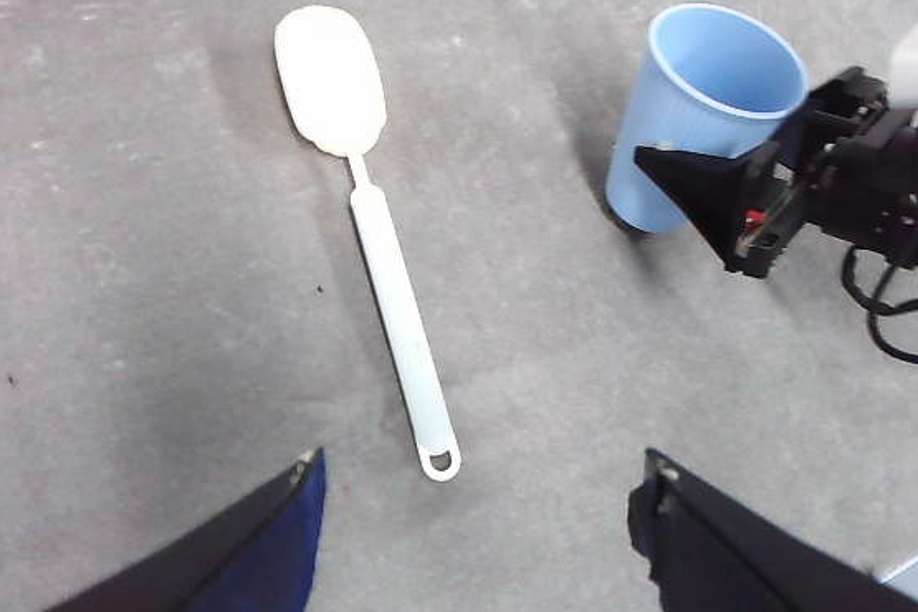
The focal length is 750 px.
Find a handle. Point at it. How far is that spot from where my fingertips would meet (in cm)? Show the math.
Where the fingertips would meet: pixel (483, 477), depth: about 13.3 cm
Handle: pixel (432, 430), depth: about 37.0 cm
Forward = object depth - fingertip depth = 37.0 - 13.3 = 23.7 cm
Right of the fingertips: about -2.5 cm
Down from the fingertips: about 2.5 cm
Straight-line distance = sqrt(forward^2 + right^2 + down^2) = sqrt(23.7^2 + (-2.5)^2 + 2.5^2) = 24.0 cm
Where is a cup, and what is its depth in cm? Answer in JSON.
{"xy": [720, 80], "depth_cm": 41.9}
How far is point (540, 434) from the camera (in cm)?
39.0
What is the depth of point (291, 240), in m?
0.41
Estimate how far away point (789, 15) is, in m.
0.62
